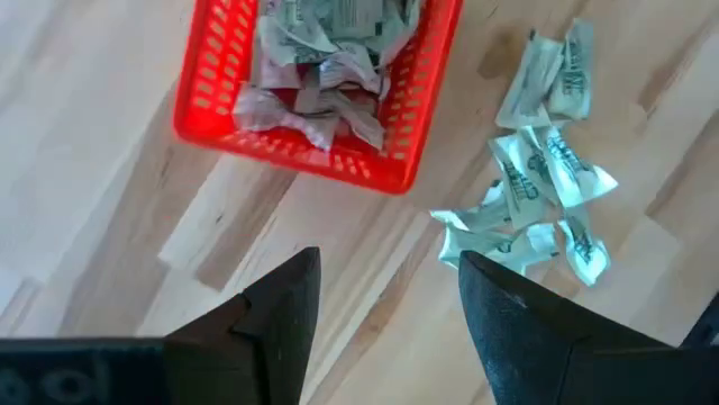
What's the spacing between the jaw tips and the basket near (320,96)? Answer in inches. 5.2
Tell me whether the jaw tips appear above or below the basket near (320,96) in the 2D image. below
